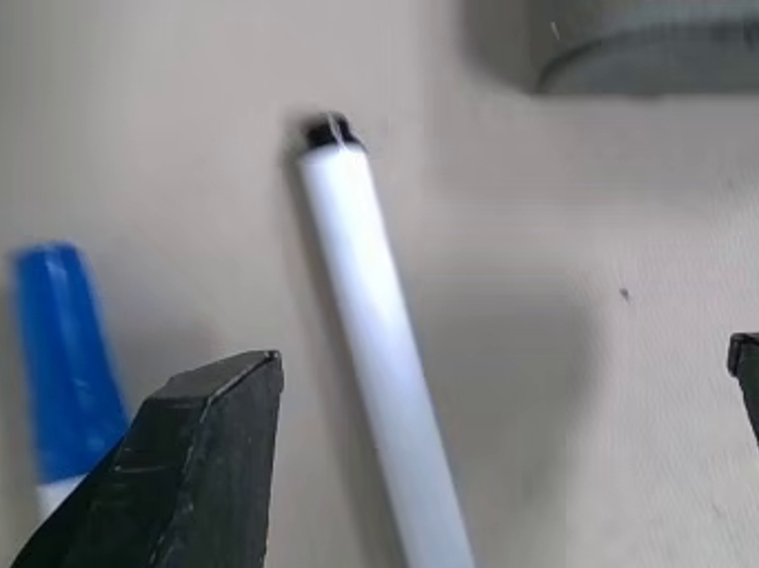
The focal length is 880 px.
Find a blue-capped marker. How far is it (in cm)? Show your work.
Position in the image: (65, 362)
Opposite edges: (25, 383), (113, 371)
Size in the image = √((113 - 25)² + (383 - 371)²) = 89 px
Physical size ≈ 1.1 cm
Depth = focal length · physical size / size in the image = 880 · 1.1 / 89 = 10.9 cm
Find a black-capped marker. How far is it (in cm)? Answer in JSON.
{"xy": [385, 367], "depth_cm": 12.4}
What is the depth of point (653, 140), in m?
0.136
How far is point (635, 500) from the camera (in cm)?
13.0
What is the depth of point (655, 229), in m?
0.134
